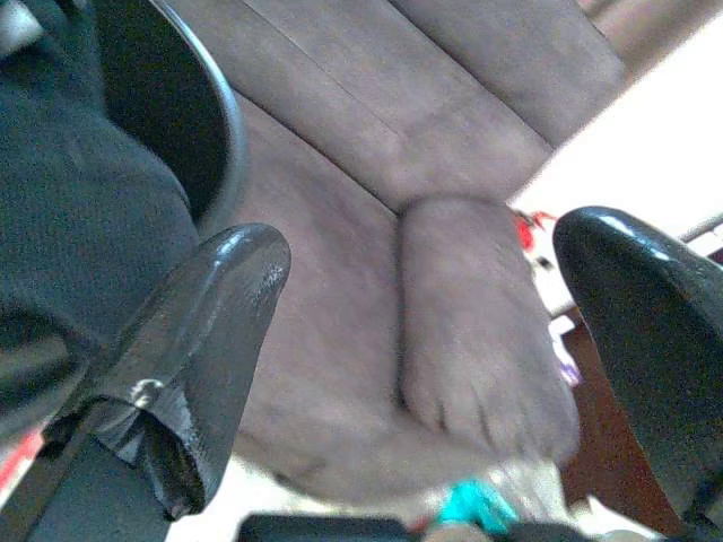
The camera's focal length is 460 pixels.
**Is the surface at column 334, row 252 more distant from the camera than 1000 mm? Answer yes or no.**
no

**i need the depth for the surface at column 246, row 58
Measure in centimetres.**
81.1 cm.

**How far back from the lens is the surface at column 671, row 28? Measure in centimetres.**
103.3 cm from the camera.

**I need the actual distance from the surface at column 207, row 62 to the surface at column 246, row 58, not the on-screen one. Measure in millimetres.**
They're about 586 mm apart.

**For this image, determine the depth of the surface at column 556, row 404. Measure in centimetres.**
Close to 67.8 cm.

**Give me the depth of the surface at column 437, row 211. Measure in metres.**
Estimated at 0.946 m.

